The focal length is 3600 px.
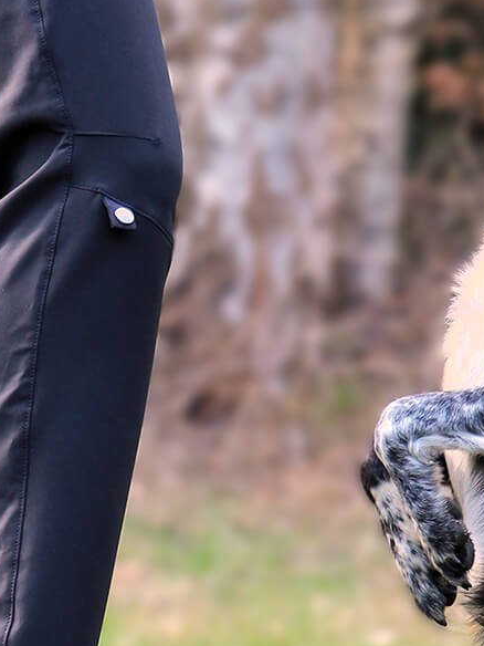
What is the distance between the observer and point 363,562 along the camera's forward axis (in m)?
14.1

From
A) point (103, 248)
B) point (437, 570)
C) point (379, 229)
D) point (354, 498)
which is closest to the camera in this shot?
point (103, 248)

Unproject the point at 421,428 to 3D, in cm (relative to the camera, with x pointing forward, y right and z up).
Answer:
(600, 30, -18)

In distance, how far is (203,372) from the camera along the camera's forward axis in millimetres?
16613

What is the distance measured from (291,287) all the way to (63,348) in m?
11.9

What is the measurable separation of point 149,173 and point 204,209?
38.6ft

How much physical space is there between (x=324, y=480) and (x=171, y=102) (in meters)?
10.9

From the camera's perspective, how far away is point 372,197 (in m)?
18.4

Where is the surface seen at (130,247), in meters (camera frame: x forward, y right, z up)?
(4.82, -0.15, 0.10)

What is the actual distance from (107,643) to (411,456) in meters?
5.73

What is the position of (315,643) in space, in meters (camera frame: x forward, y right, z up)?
(11.59, 0.24, -1.03)

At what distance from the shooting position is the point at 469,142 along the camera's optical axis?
21.5m

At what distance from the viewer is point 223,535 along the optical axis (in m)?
14.5

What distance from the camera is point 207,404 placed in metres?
16.7

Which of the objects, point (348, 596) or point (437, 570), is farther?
point (348, 596)

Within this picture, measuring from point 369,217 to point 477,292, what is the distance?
12104 millimetres

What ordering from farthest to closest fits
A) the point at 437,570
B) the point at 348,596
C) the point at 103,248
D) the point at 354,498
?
the point at 354,498 > the point at 348,596 > the point at 437,570 > the point at 103,248

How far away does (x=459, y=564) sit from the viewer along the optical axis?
227 inches

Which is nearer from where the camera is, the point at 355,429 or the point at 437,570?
the point at 437,570

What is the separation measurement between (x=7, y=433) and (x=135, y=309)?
27 cm

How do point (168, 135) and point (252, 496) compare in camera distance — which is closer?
point (168, 135)

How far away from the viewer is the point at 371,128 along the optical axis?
1841cm

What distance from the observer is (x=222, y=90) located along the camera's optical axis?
16.5 m
